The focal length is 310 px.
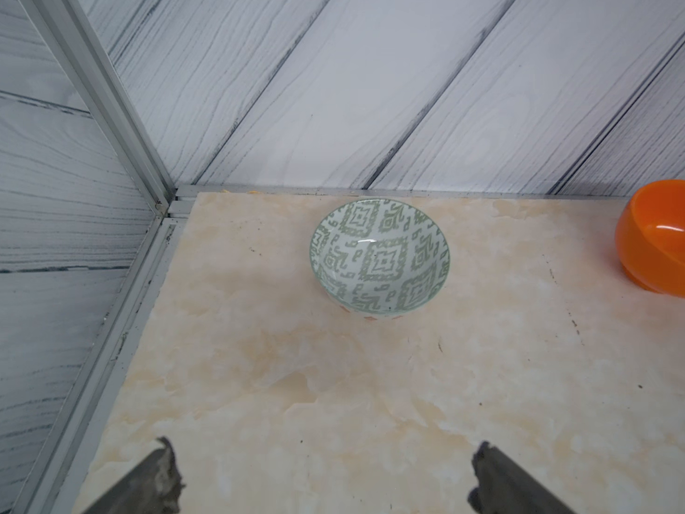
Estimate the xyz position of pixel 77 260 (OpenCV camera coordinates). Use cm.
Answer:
(-27.3, 0.3, 29.9)

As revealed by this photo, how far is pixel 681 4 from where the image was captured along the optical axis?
11.16 inches

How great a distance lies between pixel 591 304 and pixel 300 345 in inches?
10.70

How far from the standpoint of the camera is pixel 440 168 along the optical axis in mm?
367

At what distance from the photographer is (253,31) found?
268mm

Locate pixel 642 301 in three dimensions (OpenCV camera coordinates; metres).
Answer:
(0.277, 0.040, 0.313)

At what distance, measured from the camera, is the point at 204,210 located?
368mm

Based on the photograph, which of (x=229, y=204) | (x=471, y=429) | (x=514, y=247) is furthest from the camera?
(x=229, y=204)

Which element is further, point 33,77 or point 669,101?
point 669,101

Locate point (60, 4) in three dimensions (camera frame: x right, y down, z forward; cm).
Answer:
(-22.2, -18.5, 24.3)

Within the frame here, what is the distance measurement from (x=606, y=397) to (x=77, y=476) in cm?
42.2

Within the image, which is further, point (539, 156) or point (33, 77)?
point (539, 156)

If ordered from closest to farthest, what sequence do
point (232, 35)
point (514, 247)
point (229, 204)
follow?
1. point (232, 35)
2. point (514, 247)
3. point (229, 204)

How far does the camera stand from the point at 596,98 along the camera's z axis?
0.329 m

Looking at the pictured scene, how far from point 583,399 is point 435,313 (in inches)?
4.93

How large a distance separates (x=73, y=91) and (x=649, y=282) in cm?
54.1

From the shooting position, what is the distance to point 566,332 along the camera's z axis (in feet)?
0.959

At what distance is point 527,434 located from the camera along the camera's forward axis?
0.242 meters

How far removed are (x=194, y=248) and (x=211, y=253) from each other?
23 millimetres

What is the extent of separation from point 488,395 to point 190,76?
36.9 centimetres

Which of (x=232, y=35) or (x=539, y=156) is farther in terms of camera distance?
(x=539, y=156)

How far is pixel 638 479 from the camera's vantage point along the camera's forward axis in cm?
22.9

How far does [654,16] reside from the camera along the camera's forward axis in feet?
0.945
